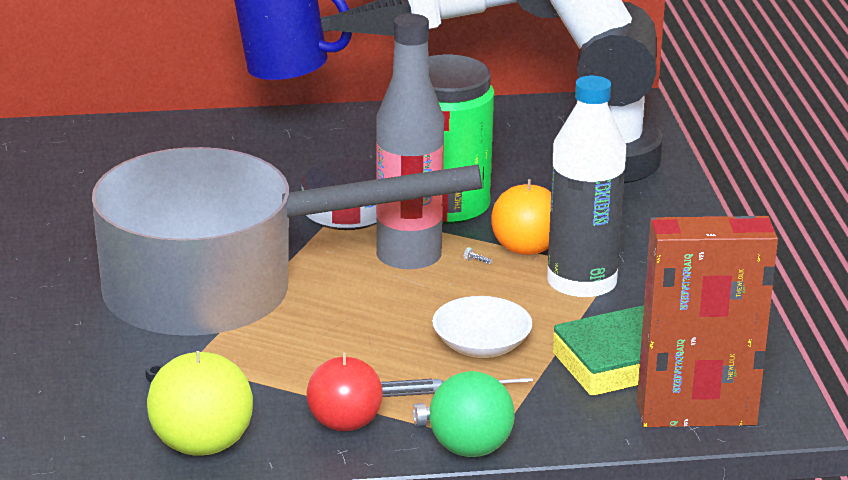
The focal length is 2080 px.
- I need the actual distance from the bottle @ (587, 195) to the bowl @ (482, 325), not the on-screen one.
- Around 0.14 meters, point to point.
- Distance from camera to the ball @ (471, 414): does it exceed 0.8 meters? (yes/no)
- Yes.
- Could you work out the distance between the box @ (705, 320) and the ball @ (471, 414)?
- Approximately 0.20 meters.
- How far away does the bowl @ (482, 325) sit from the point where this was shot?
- Looks like 1.79 meters.
